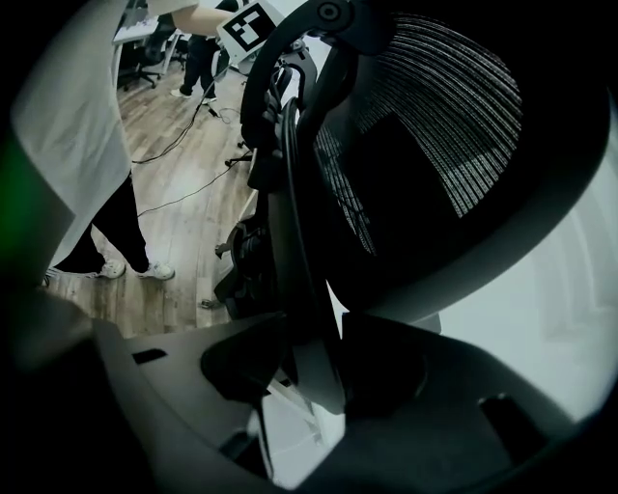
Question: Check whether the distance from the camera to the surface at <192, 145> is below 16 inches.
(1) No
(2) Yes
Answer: 1

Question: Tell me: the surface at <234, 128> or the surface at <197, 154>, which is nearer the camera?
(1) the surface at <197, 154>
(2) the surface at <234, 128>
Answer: 1

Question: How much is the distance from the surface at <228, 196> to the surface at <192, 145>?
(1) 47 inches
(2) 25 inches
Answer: 2

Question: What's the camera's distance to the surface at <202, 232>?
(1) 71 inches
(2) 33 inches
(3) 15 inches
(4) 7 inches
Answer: 2

